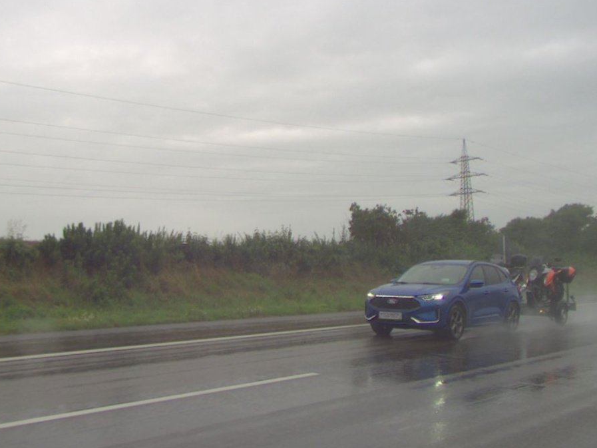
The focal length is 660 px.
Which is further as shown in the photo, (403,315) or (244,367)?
(403,315)

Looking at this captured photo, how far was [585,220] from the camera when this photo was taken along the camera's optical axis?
181 feet

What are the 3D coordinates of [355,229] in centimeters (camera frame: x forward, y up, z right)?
(3508, -31, 276)

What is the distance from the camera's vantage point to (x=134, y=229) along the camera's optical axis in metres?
22.5

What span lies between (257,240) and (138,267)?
716 centimetres

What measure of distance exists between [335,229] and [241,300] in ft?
34.0

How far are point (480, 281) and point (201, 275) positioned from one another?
453 inches

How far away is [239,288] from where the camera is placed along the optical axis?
2484cm

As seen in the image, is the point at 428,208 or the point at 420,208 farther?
the point at 428,208

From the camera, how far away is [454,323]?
46.3 feet

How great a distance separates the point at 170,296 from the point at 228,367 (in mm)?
12429

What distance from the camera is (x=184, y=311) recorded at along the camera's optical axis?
1938cm

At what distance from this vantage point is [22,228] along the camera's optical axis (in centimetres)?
1941

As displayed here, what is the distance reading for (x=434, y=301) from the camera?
14.0 m

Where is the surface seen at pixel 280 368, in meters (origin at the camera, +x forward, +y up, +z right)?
(9.39, -1.96, -0.26)

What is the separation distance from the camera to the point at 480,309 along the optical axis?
48.8 ft

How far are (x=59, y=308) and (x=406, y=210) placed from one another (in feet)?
80.8

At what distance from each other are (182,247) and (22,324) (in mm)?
10972

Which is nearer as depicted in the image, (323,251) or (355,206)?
(323,251)

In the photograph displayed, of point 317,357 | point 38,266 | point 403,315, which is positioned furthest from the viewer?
point 38,266

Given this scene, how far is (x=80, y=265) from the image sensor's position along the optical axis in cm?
2067

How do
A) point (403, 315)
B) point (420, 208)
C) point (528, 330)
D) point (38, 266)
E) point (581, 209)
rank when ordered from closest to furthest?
point (403, 315), point (528, 330), point (38, 266), point (420, 208), point (581, 209)

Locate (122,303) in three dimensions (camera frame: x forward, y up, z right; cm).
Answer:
(1942, -230, -530)
